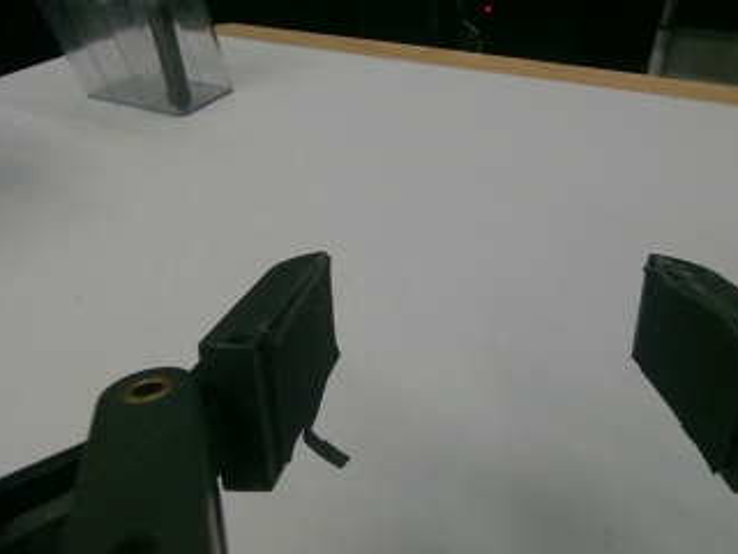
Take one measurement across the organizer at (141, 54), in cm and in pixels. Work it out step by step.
Physical size ≈ 13.8 cm
Edges: (65, 57), (224, 57)
Size in pixels = 224 − 65 = 159 px
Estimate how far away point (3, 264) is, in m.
0.261
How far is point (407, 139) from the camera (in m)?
0.341
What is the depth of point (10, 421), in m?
0.187
